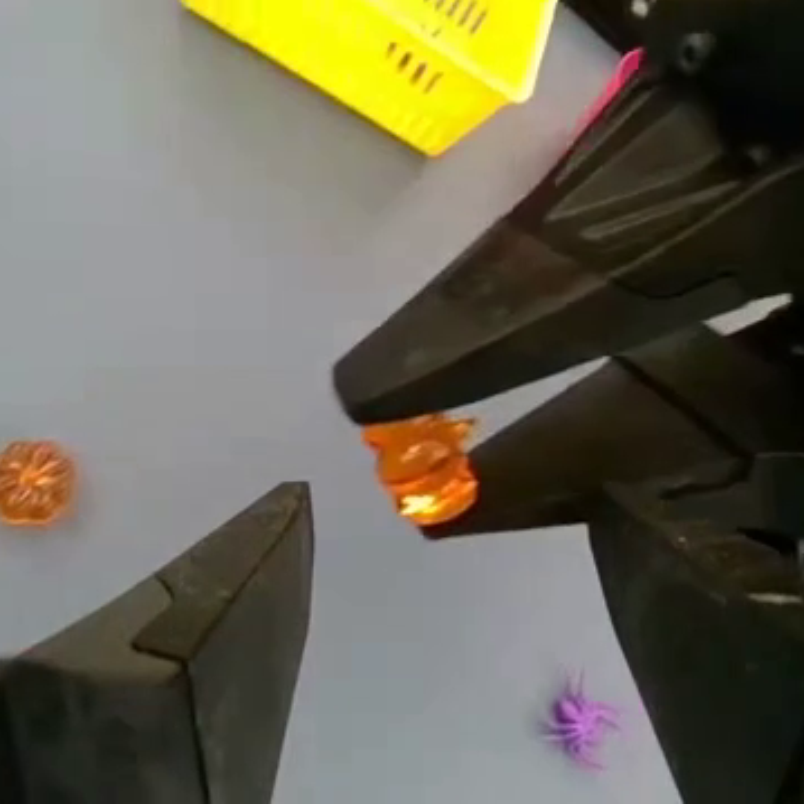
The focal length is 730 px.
In the eye-in-hand camera, how far vertically is the yellow slotted plastic bin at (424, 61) from the gripper's approach line? Report lengths in millimeters. up 80
what is distance of the yellow slotted plastic bin to the camera
Report lengths in millimeters. Number only. 279
